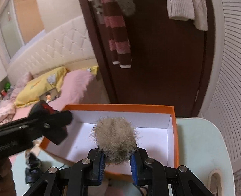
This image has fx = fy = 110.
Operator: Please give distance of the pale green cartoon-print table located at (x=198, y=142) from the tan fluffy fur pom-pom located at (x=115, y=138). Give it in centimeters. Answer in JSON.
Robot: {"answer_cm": 20.2}
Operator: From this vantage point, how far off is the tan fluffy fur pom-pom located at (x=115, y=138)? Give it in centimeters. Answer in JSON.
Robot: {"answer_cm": 9.0}
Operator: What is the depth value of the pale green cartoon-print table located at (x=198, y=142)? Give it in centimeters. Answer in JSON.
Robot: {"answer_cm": 18.0}
